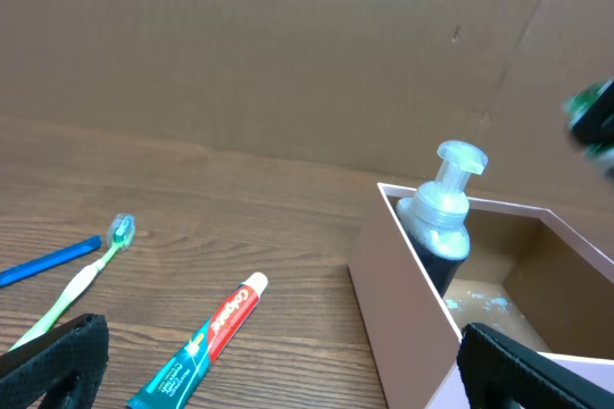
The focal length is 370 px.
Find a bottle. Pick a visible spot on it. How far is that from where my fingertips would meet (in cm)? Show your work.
Where the fingertips would meet: at (278, 336), depth ≈ 9.5 cm
Bottle: at (431, 214), depth ≈ 27.9 cm
Ahead = object depth − fingertip depth = 27.9 − 9.5 = 18.4 cm
Right of the fingertips ≈ 11.4 cm
Down from the fingertips ≈ -2.7 cm
Total distance = √(ahead² + right² + down²) = √(18.4² + 11.4² + (-2.7)²) = 21.8 cm
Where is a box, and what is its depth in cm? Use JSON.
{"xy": [539, 285], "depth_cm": 35.9}
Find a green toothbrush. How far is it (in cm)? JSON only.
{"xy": [119, 234], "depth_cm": 34.8}
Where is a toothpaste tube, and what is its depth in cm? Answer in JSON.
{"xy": [175, 384], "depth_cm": 24.1}
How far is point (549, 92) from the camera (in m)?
0.570
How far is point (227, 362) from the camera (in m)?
0.273
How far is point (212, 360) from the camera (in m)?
0.265
